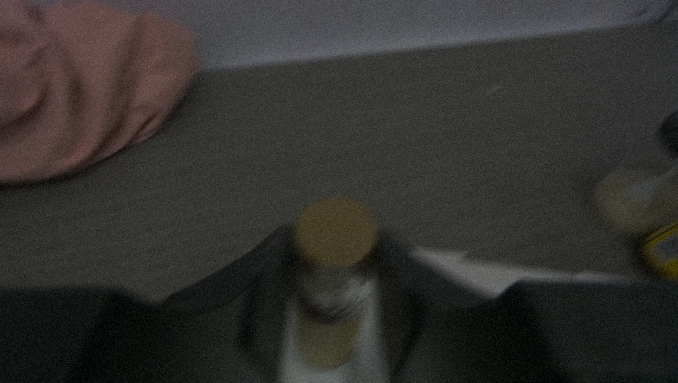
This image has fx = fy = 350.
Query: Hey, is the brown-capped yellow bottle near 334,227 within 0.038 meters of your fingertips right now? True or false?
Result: true
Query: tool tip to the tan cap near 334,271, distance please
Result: 0.030 meters
